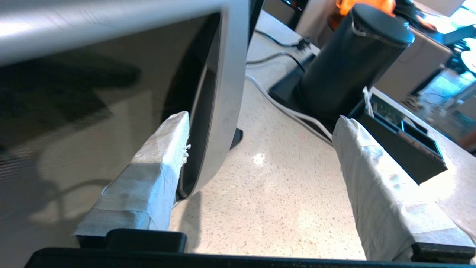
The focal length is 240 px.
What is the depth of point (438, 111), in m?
2.07
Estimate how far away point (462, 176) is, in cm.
54.4
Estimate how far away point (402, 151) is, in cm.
42.1
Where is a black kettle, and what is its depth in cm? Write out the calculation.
Position in the image: (346, 63)
Endpoints: (327, 42), (373, 83)
Apparent size = √((373 − 327)² + (83 − 42)²) = 62 px
True size ≈ 11.2 cm
Distance from the camera = focal length × true size / apparent size = 240 × 11.2 / 62 = 43.4 cm
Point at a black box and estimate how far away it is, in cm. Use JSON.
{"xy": [405, 148], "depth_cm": 41.5}
